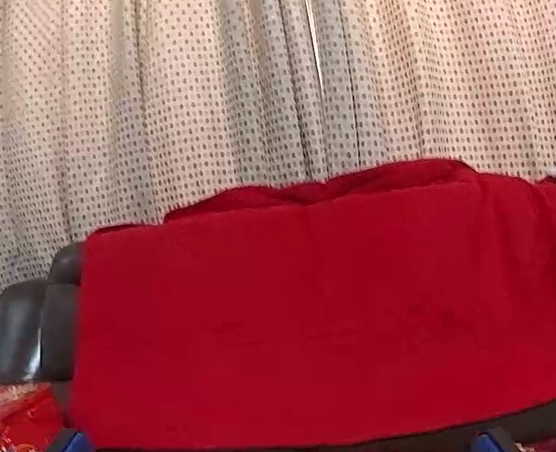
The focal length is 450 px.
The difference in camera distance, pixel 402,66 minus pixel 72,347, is 195 mm.
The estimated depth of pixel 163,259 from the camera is 1064 mm.
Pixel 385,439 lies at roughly 776 mm from the camera.
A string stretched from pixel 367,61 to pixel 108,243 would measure 897 mm.
